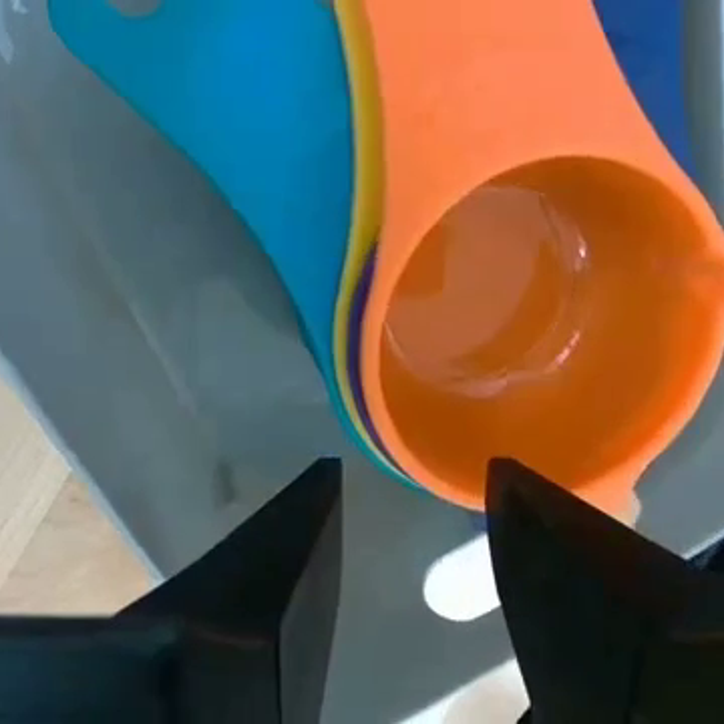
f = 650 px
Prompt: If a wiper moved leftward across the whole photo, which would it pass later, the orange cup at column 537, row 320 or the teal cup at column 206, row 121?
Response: The teal cup

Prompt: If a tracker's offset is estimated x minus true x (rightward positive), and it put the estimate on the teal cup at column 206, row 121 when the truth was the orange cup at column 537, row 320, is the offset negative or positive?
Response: Negative

